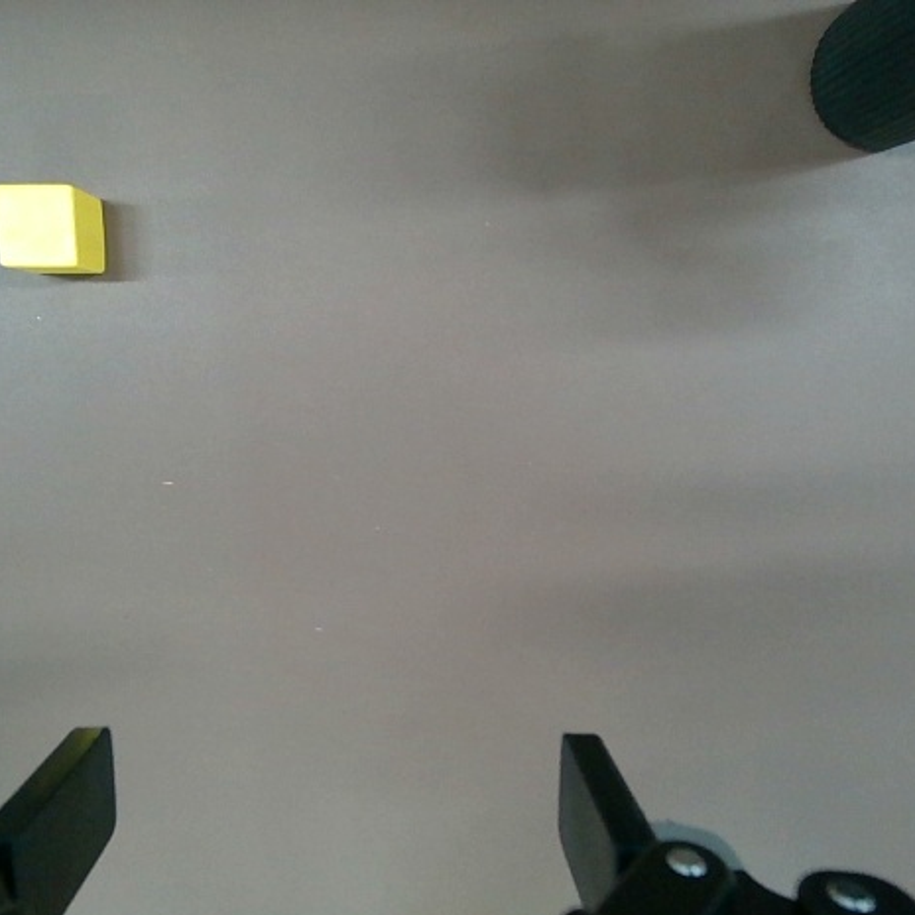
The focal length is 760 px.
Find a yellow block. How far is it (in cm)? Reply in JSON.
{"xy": [50, 225], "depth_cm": 46.5}
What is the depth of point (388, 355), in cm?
52.8
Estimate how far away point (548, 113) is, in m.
0.50
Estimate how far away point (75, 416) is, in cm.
53.8
